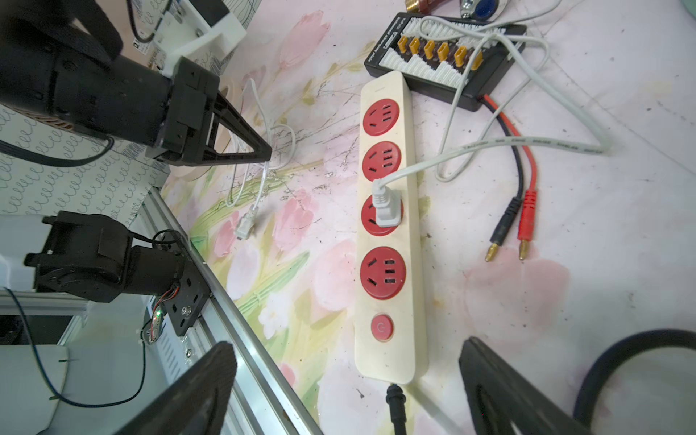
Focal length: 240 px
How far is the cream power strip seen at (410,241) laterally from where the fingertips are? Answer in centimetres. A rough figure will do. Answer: 5 centimetres right.
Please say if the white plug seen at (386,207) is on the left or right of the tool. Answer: Right, I think.
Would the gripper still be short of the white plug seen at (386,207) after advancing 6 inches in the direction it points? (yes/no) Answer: no
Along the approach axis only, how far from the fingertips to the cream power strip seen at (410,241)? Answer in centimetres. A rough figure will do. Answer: The cream power strip seen at (410,241) is 9 centimetres ahead.
